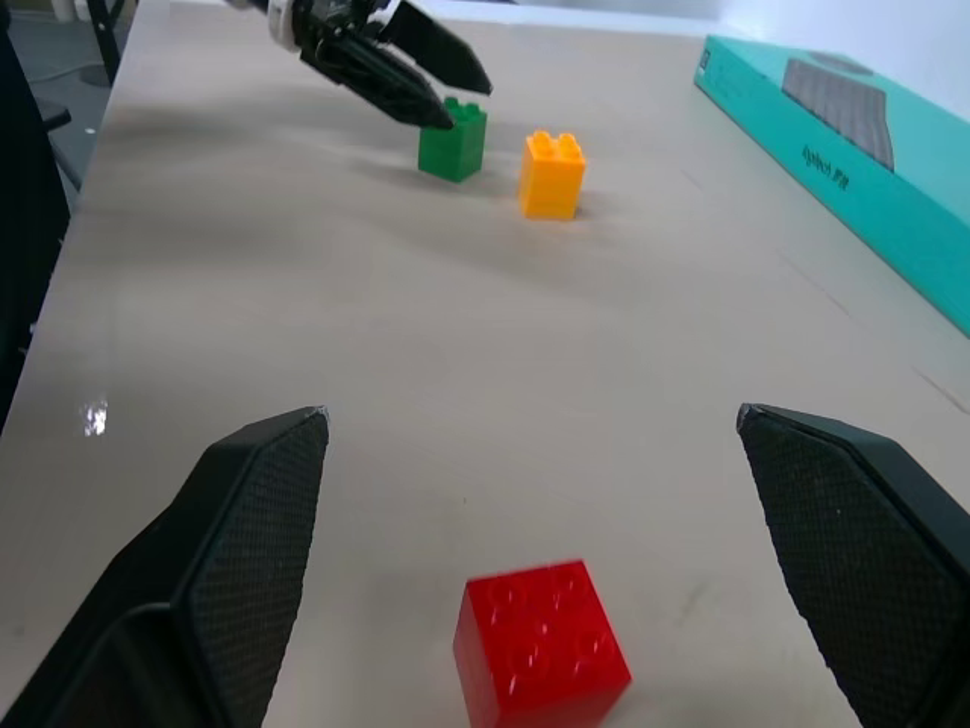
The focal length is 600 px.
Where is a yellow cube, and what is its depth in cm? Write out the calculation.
Position in the image: (553, 163)
Endpoints: (547, 216), (557, 138)
Size in pixels = √((557 - 547)² + (216 - 138)²) = 79 px
Real size ≈ 4.4 cm
Depth = focal length × real size / size in pixels = 600 × 4.4 / 79 = 33.4 cm
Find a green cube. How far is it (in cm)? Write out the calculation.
Position in the image: (449, 155)
Endpoints: (448, 179), (456, 100)
Size in pixels = √((456 - 448)² + (179 - 100)²) = 79 px
Real size ≈ 4.4 cm
Depth = focal length × real size / size in pixels = 600 × 4.4 / 79 = 33.4 cm
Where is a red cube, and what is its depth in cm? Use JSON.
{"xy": [540, 660], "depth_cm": 12.7}
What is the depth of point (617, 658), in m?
0.13
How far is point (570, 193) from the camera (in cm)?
33.2
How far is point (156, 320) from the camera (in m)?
0.24
